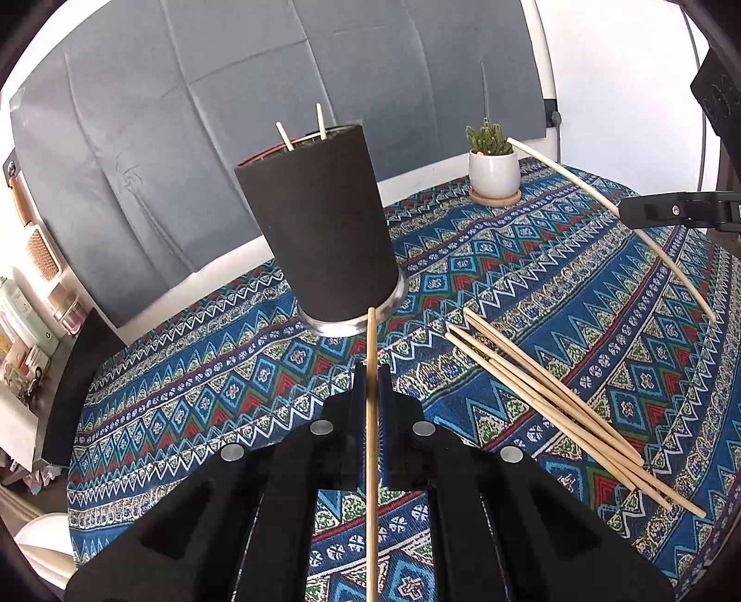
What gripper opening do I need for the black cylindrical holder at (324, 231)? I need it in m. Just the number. 0.095
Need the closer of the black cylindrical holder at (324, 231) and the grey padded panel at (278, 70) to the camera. black cylindrical holder
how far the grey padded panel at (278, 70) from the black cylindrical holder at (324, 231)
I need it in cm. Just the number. 35.9
